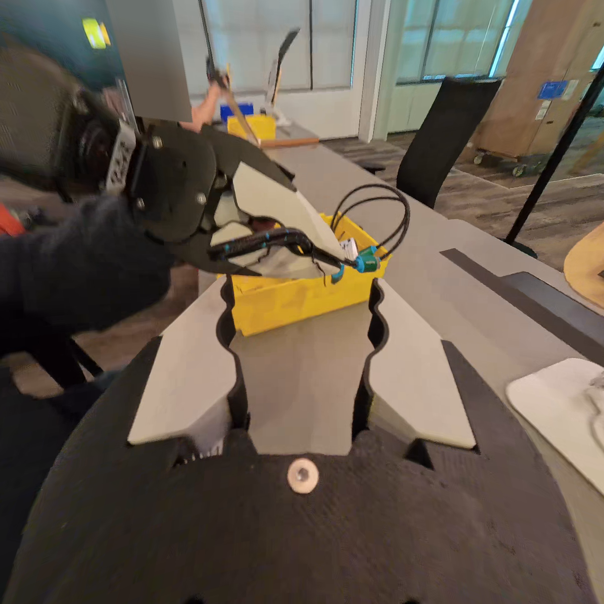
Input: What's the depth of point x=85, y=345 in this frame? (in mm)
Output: 1360 mm
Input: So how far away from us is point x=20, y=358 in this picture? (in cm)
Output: 134.6 cm
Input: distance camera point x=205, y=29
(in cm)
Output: 351.1 cm
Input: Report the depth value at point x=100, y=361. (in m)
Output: 1.276 m
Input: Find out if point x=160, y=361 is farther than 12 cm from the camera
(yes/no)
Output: No
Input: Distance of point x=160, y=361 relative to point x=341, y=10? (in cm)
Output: 573.6 cm
